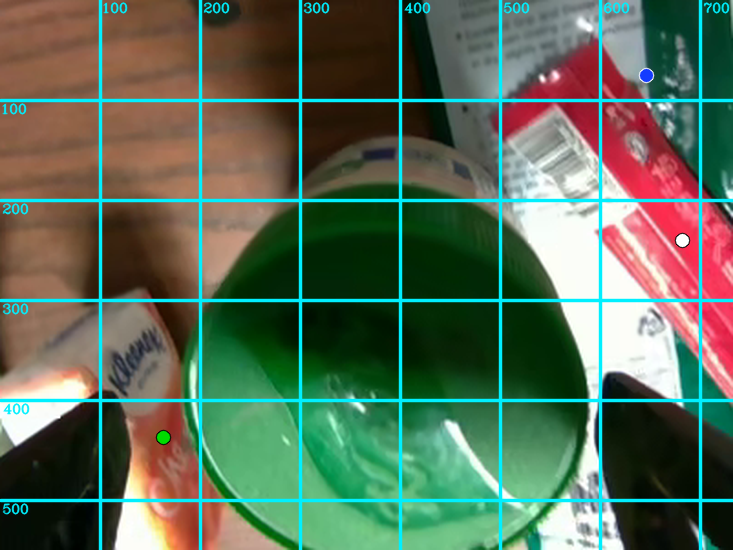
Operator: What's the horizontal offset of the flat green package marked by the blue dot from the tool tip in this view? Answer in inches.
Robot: Right 2.9 inches
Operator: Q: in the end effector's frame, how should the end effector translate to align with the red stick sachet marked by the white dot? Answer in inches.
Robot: Right 3.3 inches, up 0.2 inches
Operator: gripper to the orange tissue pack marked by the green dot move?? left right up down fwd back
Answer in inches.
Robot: Left 1.9 inches, down 1.8 inches, forward 1.8 inches
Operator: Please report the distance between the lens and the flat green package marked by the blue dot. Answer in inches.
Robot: 5.8 inches
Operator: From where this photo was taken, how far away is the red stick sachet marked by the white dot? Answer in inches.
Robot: 5.9 inches
